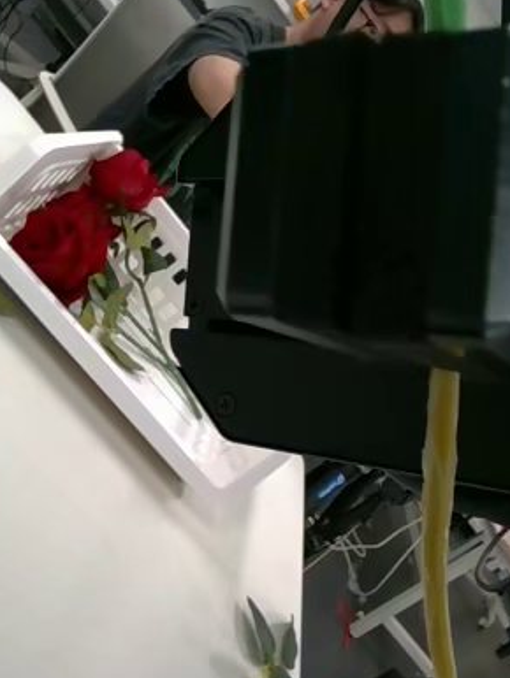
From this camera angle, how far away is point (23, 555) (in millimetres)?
448

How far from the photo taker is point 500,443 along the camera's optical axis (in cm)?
9.7

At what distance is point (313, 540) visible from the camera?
1.239 meters

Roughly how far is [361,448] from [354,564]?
10.678ft

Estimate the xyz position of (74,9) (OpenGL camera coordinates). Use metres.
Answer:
(-0.853, 1.569, -3.280)

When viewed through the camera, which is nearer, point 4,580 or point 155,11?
point 4,580

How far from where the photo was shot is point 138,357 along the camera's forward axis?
74.8cm

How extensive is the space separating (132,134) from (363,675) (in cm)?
223.9

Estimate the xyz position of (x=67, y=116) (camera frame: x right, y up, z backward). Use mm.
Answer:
(-353, 422, -1314)

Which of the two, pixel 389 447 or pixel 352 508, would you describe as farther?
pixel 352 508

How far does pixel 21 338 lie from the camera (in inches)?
23.87

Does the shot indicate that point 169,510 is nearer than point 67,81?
Yes

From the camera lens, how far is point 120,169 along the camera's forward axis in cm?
75.2

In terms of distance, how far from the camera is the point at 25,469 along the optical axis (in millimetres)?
502

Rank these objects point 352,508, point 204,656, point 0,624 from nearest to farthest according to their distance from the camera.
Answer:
point 0,624 → point 204,656 → point 352,508

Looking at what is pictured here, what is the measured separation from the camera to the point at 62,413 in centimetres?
58.8

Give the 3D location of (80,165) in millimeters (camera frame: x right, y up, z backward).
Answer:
(-181, 181, -724)

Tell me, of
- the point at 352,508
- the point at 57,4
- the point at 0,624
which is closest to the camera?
the point at 0,624

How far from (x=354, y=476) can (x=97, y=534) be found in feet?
2.610

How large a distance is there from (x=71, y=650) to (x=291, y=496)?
51.6 centimetres

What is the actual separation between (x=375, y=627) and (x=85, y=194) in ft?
8.823

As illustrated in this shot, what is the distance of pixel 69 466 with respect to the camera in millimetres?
550

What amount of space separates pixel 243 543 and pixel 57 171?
0.420 m
